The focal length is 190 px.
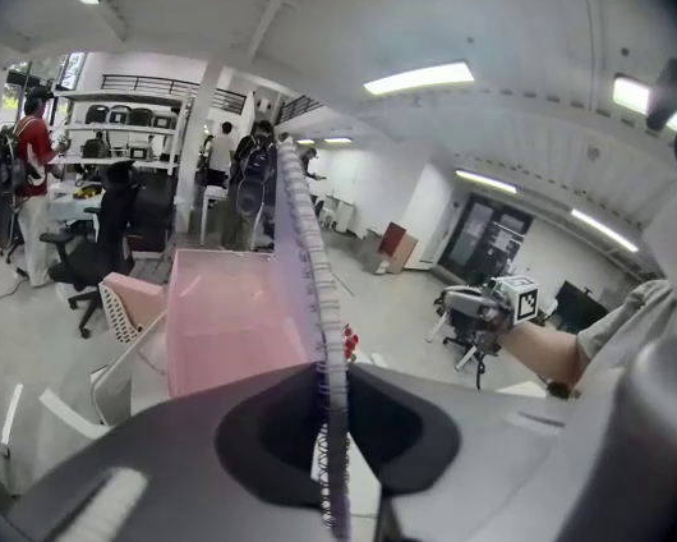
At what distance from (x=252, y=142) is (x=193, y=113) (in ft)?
4.190

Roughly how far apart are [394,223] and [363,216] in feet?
3.033

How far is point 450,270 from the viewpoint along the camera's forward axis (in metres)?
5.469

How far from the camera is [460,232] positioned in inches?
204.60

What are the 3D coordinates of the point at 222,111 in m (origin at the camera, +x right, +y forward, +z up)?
(-4.203, 5.225, 5.985)

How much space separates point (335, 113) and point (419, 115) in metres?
1.828

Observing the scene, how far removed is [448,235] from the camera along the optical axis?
535.3 centimetres

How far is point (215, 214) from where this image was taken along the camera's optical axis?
2.853 meters

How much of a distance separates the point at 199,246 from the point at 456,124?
416.7 centimetres

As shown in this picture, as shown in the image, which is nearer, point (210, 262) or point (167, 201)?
point (210, 262)

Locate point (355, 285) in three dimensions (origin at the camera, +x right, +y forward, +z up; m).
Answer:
(0.272, 3.012, -0.231)

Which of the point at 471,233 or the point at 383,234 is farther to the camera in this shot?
the point at 471,233

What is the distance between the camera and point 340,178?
508.9 centimetres

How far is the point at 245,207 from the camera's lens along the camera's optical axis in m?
1.952

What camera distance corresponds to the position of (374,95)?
235.6 centimetres

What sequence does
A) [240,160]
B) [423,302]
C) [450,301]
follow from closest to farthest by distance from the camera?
[450,301], [240,160], [423,302]

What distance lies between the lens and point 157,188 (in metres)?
1.297
